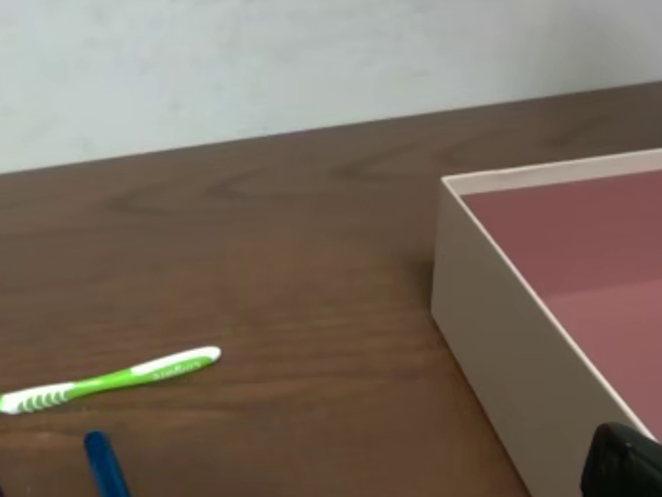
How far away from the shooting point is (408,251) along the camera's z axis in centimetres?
44.2

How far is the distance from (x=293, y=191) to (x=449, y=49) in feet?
0.76

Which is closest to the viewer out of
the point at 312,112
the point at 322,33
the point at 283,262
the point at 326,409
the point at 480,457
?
the point at 480,457

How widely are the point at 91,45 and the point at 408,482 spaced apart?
0.45 m

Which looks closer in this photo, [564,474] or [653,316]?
[564,474]

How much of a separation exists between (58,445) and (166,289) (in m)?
0.13

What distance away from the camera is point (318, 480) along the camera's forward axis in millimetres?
286

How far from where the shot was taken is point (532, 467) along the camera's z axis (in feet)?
0.89

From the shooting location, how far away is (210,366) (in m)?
0.35

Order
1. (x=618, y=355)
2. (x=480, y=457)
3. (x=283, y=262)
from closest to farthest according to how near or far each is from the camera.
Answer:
(x=480, y=457), (x=618, y=355), (x=283, y=262)

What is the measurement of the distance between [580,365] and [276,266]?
246 millimetres

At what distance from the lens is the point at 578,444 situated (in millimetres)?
227

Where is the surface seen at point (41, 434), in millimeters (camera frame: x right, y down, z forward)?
(-148, 95, 306)

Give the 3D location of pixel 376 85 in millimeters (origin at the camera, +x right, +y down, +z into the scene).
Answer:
(43, -160, 621)

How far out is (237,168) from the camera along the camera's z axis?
55.9 centimetres

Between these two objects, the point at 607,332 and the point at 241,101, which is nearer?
the point at 607,332

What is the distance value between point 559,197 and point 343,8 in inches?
12.33

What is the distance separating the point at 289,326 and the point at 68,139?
32.9cm

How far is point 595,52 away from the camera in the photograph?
0.67 meters

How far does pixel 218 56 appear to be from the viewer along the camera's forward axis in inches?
22.23

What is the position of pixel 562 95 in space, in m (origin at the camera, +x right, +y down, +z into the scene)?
(0.243, -0.162, 0.681)

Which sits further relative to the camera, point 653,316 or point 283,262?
point 283,262

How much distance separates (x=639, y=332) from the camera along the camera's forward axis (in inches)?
14.42
